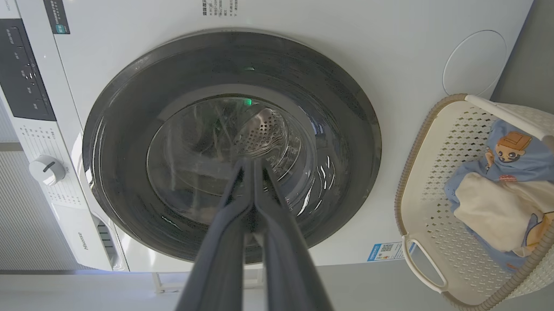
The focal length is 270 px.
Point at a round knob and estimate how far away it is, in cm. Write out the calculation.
Position in the image: (47, 170)
Opposite edges: (37, 156), (57, 182)
Size in the image = sqrt((57 - 37)**2 + (182 - 156)**2) = 33 px
True size ~ 5.2 cm
Distance = focal length * true size / size in the image = 270 * 5.2 / 33 = 42.5 cm
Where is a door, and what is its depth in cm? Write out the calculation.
Position in the image: (115, 143)
Opposite edges: (90, 159), (377, 125)
Size in the image = sqrt((377 - 90)**2 + (159 - 125)**2) = 289 px
True size ~ 41.8 cm
Distance = focal length * true size / size in the image = 270 * 41.8 / 289 = 39.1 cm
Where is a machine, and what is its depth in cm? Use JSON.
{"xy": [393, 122], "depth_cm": 43.6}
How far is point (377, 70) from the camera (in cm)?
39.1
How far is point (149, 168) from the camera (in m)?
0.452
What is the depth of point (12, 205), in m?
1.429
